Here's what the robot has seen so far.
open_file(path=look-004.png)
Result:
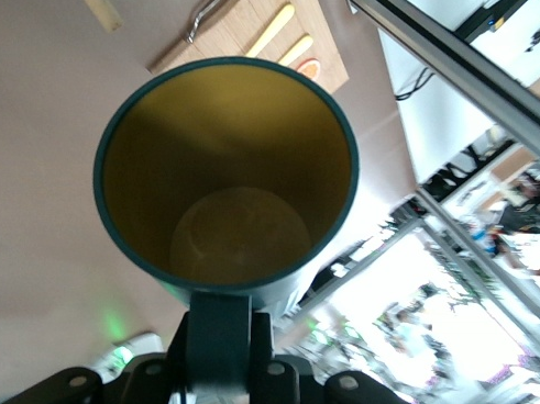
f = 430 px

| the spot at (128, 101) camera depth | 5.5 inches. |
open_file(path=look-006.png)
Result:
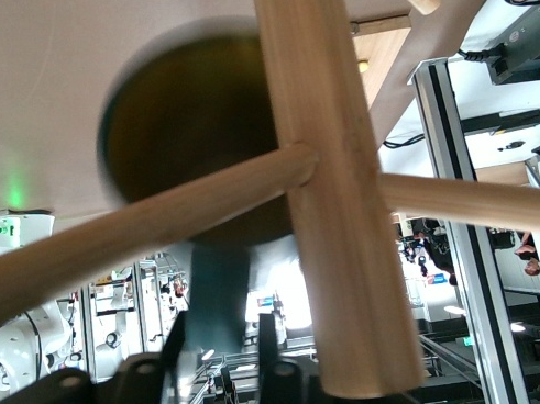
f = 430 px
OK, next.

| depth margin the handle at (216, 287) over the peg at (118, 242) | 2.2 inches. |
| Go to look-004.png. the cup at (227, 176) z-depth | 8.2 inches. |
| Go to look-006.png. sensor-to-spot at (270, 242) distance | 5.0 inches. |
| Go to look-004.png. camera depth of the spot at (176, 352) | 5.1 inches. |
